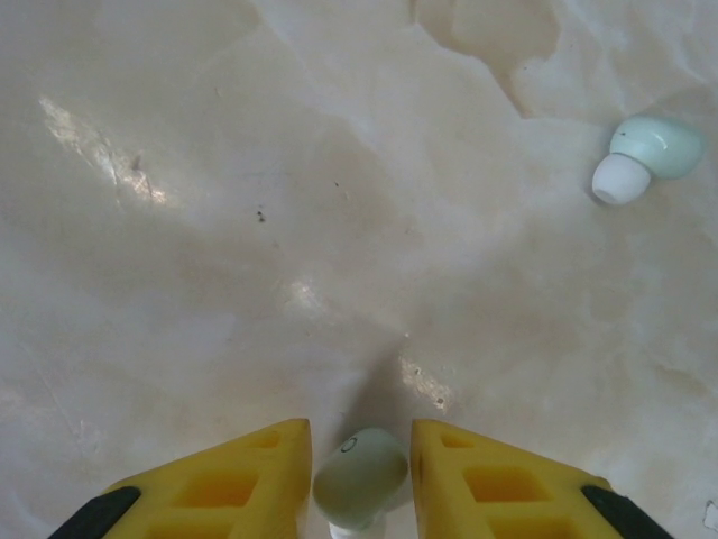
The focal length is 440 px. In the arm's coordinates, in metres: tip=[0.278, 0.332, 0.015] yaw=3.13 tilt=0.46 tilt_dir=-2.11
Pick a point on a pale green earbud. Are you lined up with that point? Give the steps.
Pale green earbud: at (359, 485)
Where the gripper would land: (362, 441)
Offset right in the picture ≈ -0.002 m
Offset up in the picture ≈ -0.007 m
Picture right, in the arm's axes = (cos(yaw), sin(yaw)) = (cos(3.13), sin(3.13)) = (-1.000, 0.012)
Picture up, in the arm's axes = (-sin(yaw), cos(yaw)) = (-0.012, -1.000)
Move = offset right × picture right + offset up × picture up = -0.002 × (-1.000, 0.012) + (-0.007) × (-0.012, -1.000) = (0.002, 0.007) m
Target = tip + move = (0.278, 0.332) + (0.002, 0.007) = (0.280, 0.339) m
Distance to move = √(0.002² + 0.007²) = 0.007 m
Lined up (within 0.02 m)? 0.007 < 0.02, so yes
